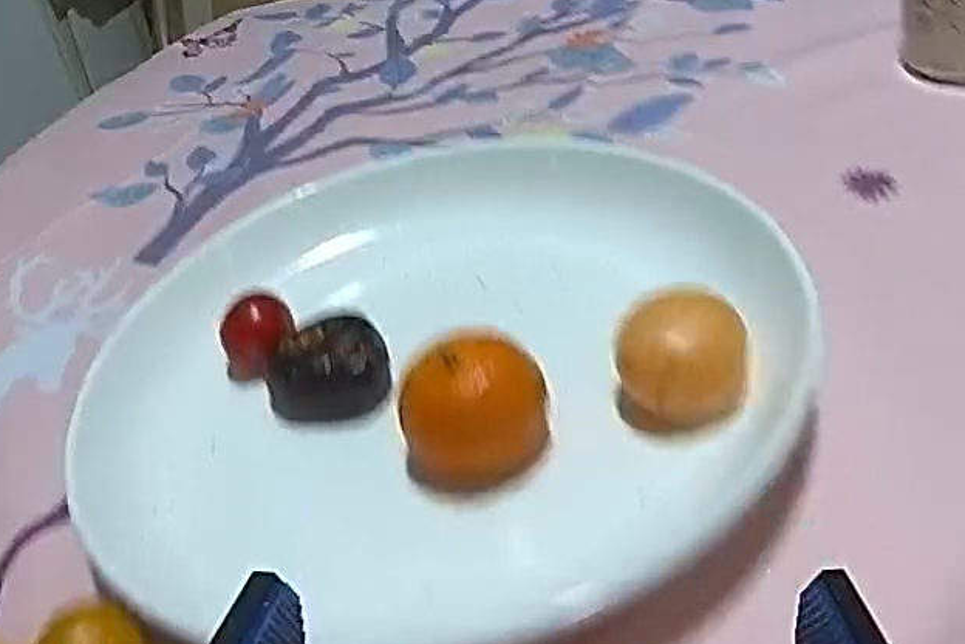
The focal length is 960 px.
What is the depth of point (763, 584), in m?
0.253
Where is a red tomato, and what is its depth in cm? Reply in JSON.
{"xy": [255, 328], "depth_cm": 34.0}
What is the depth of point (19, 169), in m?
0.587
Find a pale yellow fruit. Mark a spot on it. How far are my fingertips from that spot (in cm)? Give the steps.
Where the fingertips would meet: pixel (562, 609), depth ≈ 12.9 cm
Pale yellow fruit: pixel (681, 356), depth ≈ 28.7 cm
Forward = object depth − fingertip depth = 28.7 − 12.9 = 15.8 cm
Right of the fingertips ≈ 3.7 cm
Down from the fingertips ≈ -3.3 cm
Straight-line distance = √(forward² + right² + down²) = √(15.8² + 3.7² + (-3.3)²) = 16.6 cm
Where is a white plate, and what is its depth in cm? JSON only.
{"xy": [515, 219], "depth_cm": 39.8}
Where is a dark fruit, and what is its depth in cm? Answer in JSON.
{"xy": [327, 369], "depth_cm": 31.7}
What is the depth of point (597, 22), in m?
0.613
